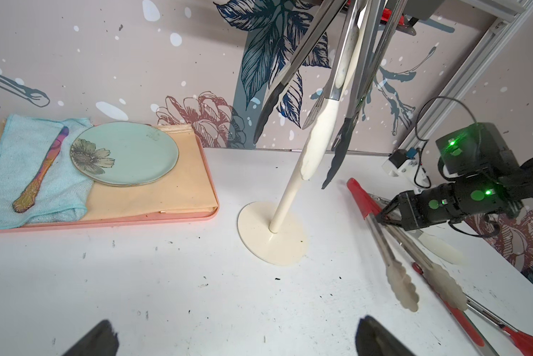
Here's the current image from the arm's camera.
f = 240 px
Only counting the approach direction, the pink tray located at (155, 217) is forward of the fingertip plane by 0.288 meters.
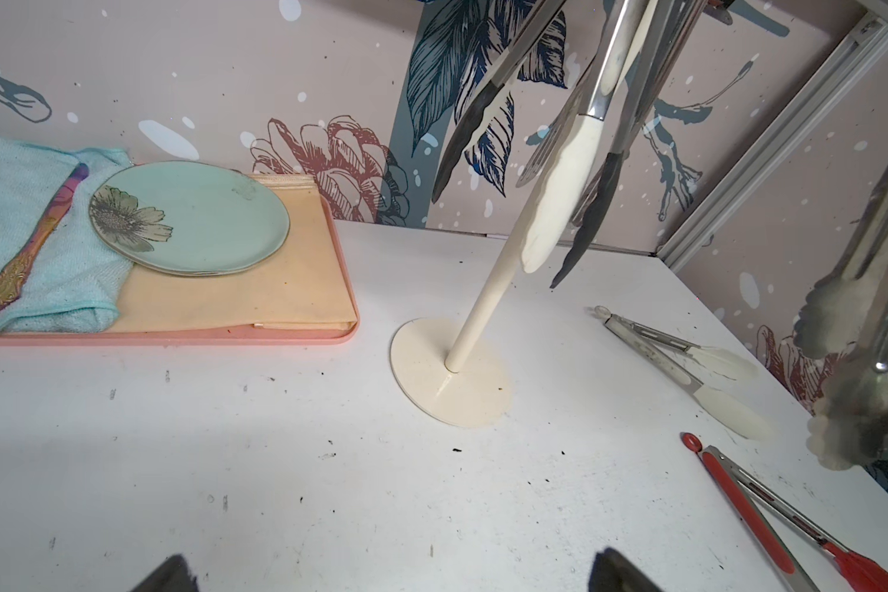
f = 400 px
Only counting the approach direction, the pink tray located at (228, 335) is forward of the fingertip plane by 0.273 meters.
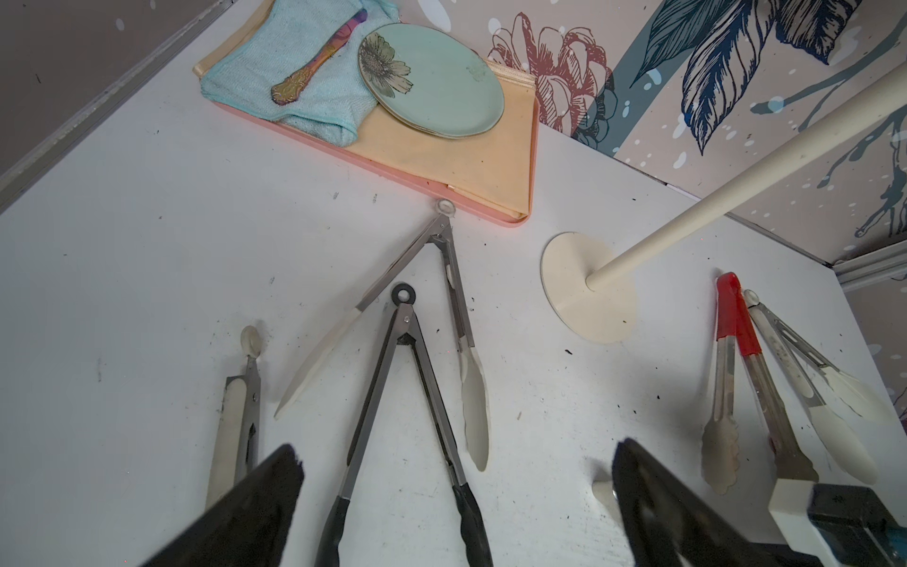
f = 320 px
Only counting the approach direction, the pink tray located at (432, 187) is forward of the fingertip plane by 0.306 meters.
